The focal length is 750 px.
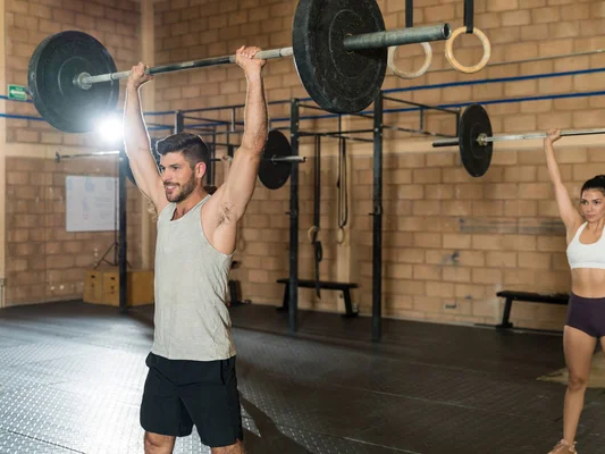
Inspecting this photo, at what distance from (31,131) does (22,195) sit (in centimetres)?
67

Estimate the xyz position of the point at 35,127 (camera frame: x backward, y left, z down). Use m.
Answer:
(-7.66, 2.74, -1.02)

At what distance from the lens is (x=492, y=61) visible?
6.29m

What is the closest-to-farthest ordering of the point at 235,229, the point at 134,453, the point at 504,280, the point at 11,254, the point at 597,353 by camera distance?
the point at 235,229 < the point at 134,453 < the point at 597,353 < the point at 504,280 < the point at 11,254

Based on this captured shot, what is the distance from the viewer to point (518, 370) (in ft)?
15.5

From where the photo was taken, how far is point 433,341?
5723mm

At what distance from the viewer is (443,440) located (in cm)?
334

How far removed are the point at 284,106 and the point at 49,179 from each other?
8.42ft

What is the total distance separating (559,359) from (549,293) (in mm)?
1018

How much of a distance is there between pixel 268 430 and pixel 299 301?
400 cm

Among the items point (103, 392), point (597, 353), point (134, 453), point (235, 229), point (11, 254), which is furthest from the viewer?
point (11, 254)

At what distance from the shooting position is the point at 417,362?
4964mm

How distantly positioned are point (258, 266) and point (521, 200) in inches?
113

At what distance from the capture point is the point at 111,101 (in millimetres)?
3411

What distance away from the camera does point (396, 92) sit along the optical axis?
22.4ft

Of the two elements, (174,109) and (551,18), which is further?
(174,109)

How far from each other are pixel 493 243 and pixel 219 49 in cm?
367

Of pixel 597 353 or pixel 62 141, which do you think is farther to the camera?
pixel 62 141

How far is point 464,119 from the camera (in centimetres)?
492

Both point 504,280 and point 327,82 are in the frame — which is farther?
point 504,280

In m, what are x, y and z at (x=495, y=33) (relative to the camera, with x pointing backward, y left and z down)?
(-6.26, -1.61, -1.62)

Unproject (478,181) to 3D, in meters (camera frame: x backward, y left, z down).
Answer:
(-6.37, -1.50, -0.39)

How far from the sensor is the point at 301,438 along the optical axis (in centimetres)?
337
